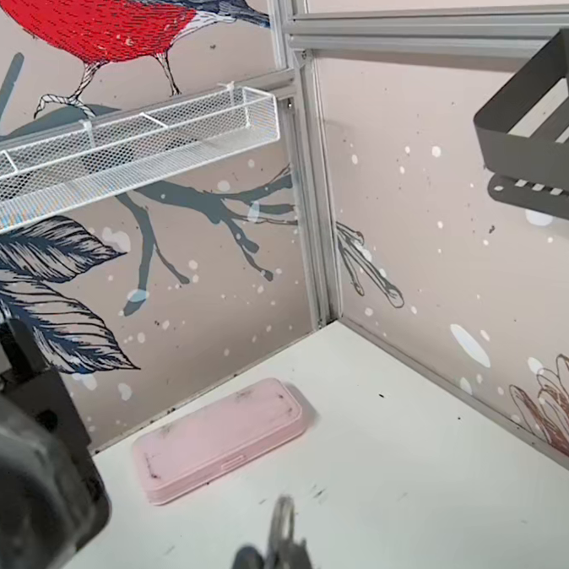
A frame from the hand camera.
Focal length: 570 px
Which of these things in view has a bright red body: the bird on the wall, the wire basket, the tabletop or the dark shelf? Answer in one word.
Bird
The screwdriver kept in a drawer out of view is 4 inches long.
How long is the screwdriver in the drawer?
4 inches
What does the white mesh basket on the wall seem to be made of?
Painted metal wire
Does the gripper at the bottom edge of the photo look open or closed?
It looks closed
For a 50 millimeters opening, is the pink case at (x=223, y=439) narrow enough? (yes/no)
No.
